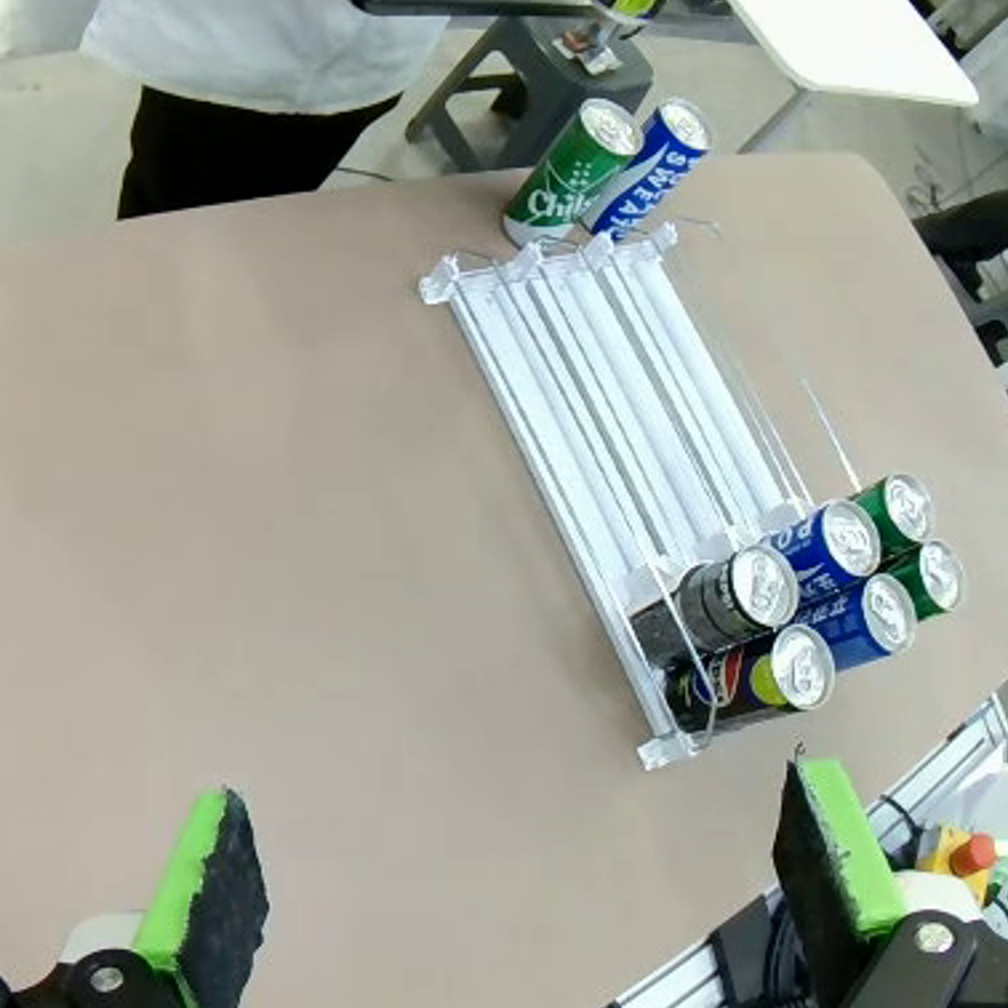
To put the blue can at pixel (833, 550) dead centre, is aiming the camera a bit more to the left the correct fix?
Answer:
No
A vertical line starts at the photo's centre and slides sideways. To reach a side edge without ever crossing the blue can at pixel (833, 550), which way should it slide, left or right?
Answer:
Left
